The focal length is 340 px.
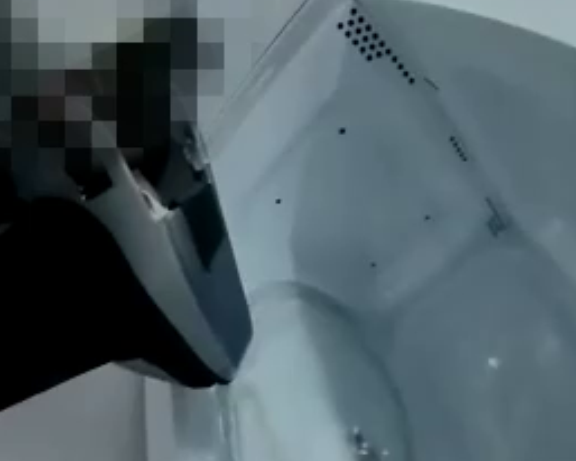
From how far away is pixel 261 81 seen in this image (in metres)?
0.18

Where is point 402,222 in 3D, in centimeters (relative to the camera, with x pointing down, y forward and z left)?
(-0.8, 28.3, -9.4)

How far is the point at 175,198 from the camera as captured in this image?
104mm

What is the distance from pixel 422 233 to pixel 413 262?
0.03 meters

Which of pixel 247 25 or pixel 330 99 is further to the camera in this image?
pixel 330 99

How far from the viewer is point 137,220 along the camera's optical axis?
0.312 ft

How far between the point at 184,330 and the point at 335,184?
16.6 centimetres

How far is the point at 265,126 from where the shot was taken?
0.20m

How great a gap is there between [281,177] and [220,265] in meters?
0.12

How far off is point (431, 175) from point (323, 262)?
10.8 centimetres

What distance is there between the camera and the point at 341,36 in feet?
0.57

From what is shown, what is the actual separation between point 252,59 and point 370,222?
6.06 inches

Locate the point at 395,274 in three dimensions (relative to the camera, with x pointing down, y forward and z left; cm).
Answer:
(3.8, 31.3, -10.0)

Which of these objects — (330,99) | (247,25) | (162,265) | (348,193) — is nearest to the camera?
(162,265)

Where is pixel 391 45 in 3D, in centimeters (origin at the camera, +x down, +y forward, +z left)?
(-10.2, 18.3, -5.8)

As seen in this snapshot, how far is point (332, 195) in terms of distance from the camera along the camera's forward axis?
0.25 metres

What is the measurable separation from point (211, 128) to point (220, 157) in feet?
0.07

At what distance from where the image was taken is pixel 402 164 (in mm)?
245

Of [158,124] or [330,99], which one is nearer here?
[158,124]

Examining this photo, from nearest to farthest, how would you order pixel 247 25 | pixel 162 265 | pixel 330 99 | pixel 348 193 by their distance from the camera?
pixel 162 265
pixel 247 25
pixel 330 99
pixel 348 193

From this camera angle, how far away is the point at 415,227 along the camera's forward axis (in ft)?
0.95

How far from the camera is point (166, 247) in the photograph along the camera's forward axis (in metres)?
0.10

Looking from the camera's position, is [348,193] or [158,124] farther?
[348,193]
